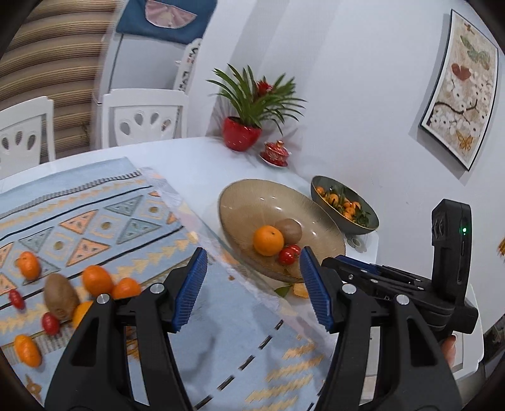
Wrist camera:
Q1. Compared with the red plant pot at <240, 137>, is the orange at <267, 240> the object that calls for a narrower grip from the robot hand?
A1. yes

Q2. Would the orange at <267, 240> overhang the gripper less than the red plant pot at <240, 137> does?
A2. yes

